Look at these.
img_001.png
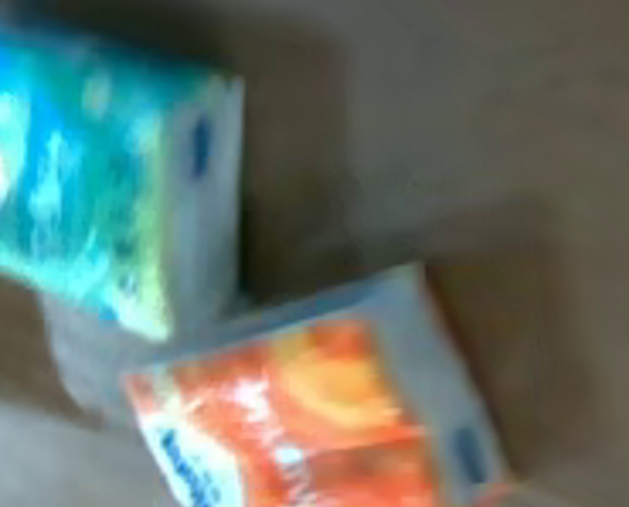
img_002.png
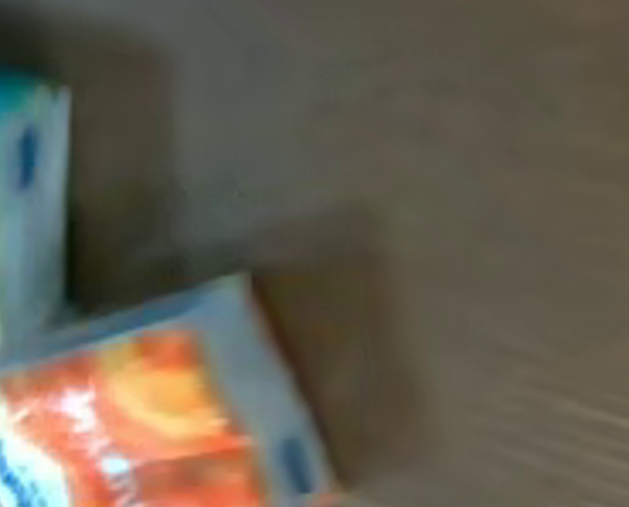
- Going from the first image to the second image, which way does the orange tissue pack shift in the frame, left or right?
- left
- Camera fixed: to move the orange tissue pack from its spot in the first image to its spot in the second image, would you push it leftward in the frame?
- yes
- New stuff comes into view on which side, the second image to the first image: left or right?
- left
